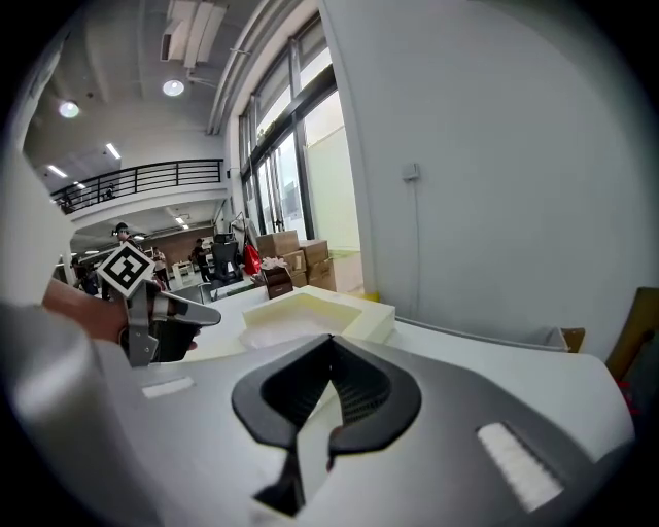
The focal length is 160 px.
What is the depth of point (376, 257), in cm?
95.8
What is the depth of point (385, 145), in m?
0.73
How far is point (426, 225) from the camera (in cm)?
70.2
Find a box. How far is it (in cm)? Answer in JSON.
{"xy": [278, 244], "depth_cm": 107.6}
